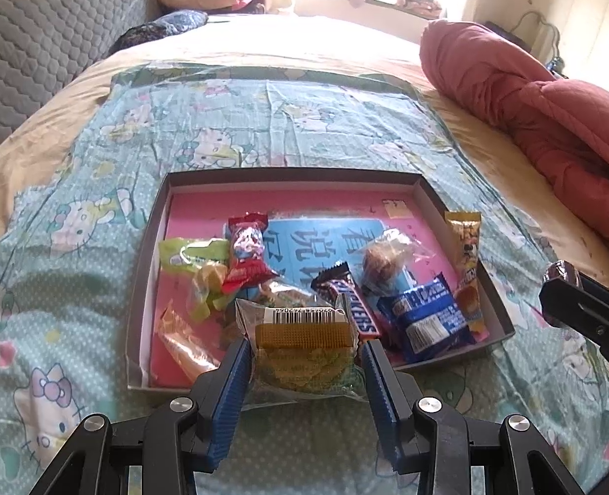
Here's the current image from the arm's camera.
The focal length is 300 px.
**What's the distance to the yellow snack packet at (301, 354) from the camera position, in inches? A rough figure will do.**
around 4 in

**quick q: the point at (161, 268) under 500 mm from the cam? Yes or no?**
yes

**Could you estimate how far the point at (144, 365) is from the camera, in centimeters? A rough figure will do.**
around 18 cm

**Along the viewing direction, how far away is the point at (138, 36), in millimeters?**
around 786 mm

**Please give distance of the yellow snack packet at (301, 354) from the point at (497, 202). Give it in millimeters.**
around 443 mm

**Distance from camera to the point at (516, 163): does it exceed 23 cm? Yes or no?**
yes

